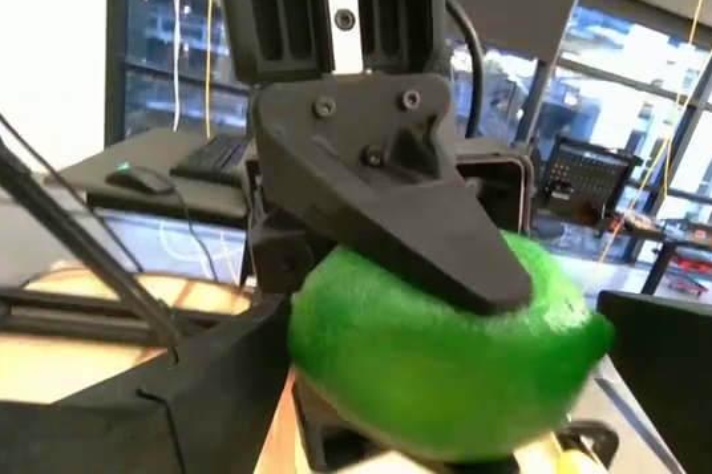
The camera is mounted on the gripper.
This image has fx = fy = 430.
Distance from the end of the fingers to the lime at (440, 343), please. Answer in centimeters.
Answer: My estimate: 3 centimeters.
